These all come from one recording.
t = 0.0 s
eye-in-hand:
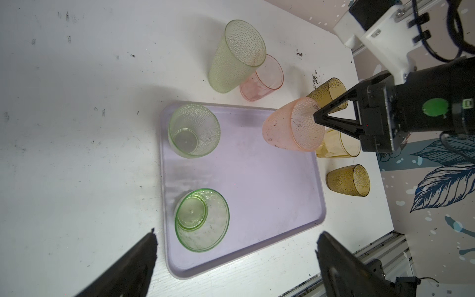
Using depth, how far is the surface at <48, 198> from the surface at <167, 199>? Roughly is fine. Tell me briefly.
Straight line: 143 millimeters.
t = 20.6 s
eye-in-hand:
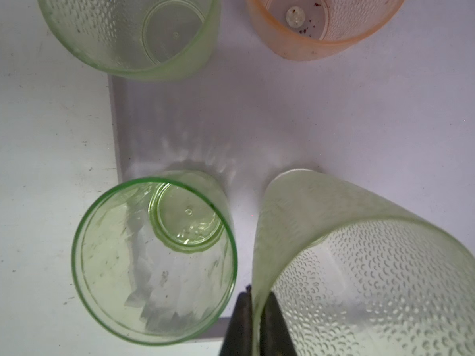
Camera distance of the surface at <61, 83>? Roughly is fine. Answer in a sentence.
It's roughly 191 millimeters from the lens.
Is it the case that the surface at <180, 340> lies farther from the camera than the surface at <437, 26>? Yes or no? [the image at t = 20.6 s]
no
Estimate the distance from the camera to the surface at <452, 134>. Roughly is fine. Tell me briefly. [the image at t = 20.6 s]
About 183 millimeters.
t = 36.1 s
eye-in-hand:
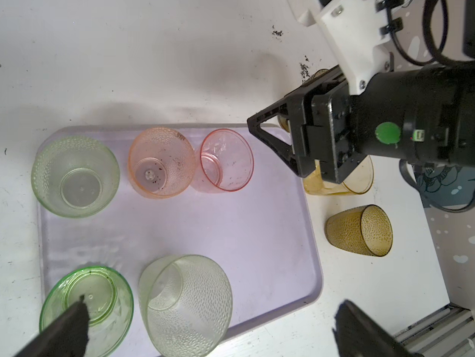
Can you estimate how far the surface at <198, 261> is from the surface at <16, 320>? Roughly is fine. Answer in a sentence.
It comes to 199 millimeters.
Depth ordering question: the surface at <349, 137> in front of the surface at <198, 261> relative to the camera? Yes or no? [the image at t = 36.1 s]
yes
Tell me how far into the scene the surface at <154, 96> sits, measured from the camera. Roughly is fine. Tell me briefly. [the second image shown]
187 millimeters or so.
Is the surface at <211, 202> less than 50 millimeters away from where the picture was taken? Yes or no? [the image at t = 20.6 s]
no
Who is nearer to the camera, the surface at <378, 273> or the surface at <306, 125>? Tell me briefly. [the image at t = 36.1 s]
Looks like the surface at <306, 125>.
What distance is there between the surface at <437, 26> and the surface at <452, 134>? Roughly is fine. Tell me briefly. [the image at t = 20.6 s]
Close to 72 millimeters.
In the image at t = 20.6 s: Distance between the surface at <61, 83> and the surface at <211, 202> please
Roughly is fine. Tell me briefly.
Close to 149 millimeters.
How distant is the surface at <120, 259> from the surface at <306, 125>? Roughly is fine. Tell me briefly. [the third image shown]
~252 millimeters
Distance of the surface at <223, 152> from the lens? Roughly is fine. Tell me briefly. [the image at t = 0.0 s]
Somewhere near 337 millimeters.
